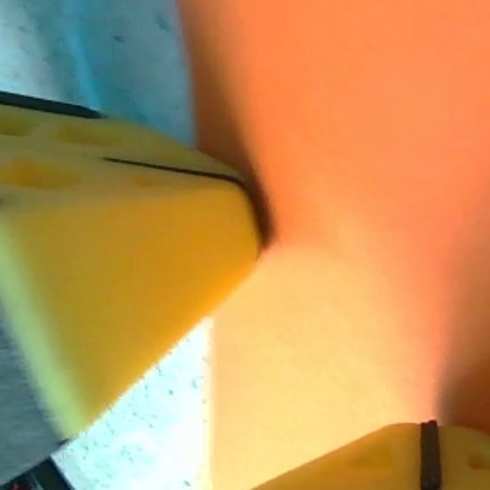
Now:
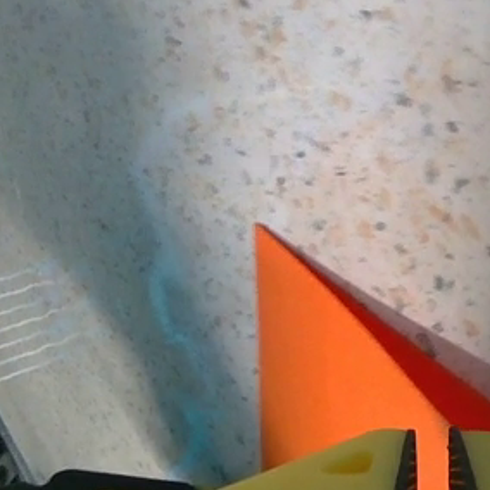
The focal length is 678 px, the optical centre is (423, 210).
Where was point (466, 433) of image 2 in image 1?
on the gripper
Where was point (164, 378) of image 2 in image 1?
[52, 4]
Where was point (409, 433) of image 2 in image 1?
on the gripper
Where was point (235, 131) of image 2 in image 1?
out of view
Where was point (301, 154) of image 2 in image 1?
out of view
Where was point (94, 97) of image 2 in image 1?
out of view
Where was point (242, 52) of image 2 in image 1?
out of view
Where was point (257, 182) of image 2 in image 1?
out of view
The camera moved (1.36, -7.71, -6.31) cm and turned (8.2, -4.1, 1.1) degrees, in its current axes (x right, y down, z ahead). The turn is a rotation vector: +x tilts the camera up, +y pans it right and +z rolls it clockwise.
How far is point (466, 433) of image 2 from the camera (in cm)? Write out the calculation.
In image 1: it moves with the camera, so can't triangulate
Depth ≈ 8.6 cm
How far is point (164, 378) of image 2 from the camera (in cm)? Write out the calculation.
In image 1: (52, 4)
Lens distortion: small
With the camera's turn undone = (52, 4) rotated by (-8.2, 4.1, -1.1) degrees = (120, 118)
Parallax in y = 118 − 378 = -260 px
Pixels from centre = 118 − 210 = -92 px
Depth = (focal length × move down − pixels from centre × move ahead) ÷ parallax = (678 × (-7.71) − (-92) × (-6.31)) ÷ (-260) = (-5227.38 − 580.52) ÷ (-260) = -5807.9 ÷ (-260) = 22.3 cm
